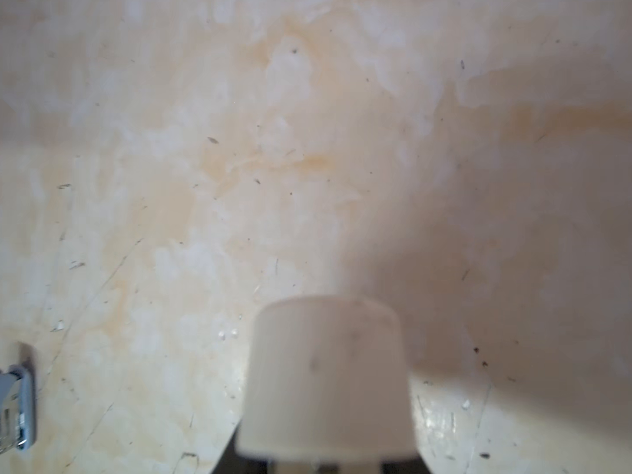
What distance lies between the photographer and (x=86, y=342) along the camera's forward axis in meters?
0.19

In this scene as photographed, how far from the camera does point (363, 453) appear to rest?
62mm

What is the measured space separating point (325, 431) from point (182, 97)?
0.16 m

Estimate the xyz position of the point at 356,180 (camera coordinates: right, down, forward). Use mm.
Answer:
(18, -23, 126)

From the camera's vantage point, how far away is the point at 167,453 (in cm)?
17.3

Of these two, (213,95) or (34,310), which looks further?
(34,310)

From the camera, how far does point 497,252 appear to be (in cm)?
11.0

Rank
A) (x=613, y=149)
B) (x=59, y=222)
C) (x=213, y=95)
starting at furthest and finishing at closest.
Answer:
1. (x=59, y=222)
2. (x=213, y=95)
3. (x=613, y=149)

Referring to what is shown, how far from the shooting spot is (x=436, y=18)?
112 mm

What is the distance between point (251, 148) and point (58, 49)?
0.17 meters

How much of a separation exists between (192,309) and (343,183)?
10.5 centimetres

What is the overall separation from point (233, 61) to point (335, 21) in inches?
2.13

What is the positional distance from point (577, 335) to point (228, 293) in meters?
0.14

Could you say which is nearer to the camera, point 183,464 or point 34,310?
point 183,464

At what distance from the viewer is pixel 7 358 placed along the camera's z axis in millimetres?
229

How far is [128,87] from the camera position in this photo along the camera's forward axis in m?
0.17

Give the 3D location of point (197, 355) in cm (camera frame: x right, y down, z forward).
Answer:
(-6.5, 6.1, 16.2)

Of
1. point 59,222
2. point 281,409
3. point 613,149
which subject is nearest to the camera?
point 281,409

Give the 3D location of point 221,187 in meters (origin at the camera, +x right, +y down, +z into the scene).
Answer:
(-0.049, -0.024, 0.151)

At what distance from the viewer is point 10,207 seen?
0.718 ft

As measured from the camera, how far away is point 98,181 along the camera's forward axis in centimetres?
18.3

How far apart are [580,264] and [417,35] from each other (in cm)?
9.9

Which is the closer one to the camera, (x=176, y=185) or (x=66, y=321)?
(x=176, y=185)
